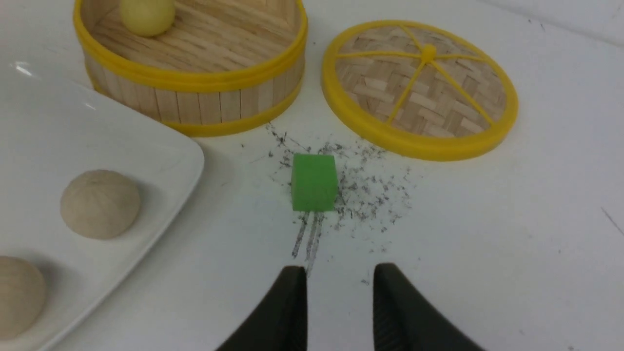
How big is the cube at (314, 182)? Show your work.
Real span ≈ 4.8 cm
Edge pixels: (314, 154), (314, 211)
Span in the image = 211 − 154 = 57 px
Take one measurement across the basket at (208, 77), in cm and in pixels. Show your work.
Real span ≈ 20.3 cm
Edge pixels: (86, 68), (303, 68)
Span in the image = 303 − 86 = 217 px
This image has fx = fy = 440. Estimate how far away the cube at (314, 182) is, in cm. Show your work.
Depth = focal length × real span ÷ span in the image = 440 × 4.8 ÷ 57 = 37.1 cm
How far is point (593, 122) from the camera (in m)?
0.509
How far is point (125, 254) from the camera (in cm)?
32.4
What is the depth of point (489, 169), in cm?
43.9
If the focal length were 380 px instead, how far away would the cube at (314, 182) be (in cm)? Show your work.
Depth = focal length × real span ÷ span in the image = 380 × 4.8 ÷ 57 = 32.0 cm
